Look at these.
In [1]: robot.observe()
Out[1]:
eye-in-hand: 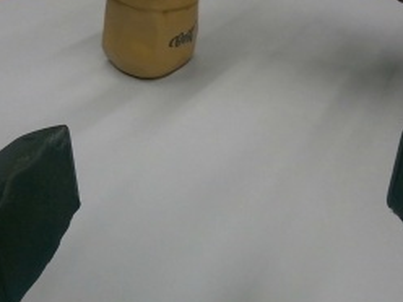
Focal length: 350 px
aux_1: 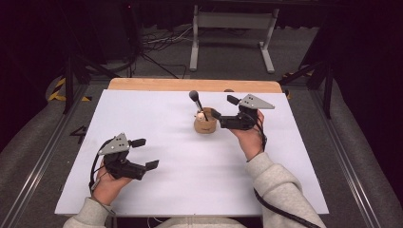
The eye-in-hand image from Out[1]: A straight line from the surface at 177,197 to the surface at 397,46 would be 34.6 cm long.
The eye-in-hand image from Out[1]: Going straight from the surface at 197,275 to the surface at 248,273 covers 2.7 cm.
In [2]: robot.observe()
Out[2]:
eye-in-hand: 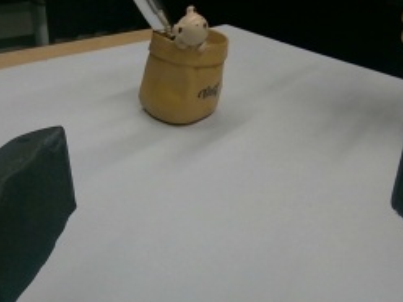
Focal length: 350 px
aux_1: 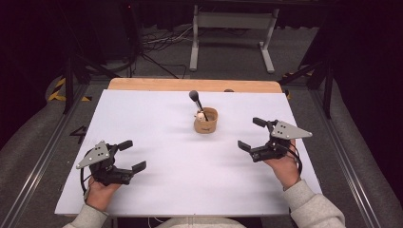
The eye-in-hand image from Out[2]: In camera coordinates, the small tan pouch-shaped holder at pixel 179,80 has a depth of 32.2 cm.
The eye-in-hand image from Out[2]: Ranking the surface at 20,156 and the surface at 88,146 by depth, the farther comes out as the surface at 88,146.
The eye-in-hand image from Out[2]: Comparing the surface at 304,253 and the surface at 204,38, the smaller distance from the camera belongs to the surface at 304,253.
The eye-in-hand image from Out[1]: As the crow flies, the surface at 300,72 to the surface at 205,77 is 9.7 cm.
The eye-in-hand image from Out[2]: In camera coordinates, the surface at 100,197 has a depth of 24.8 cm.
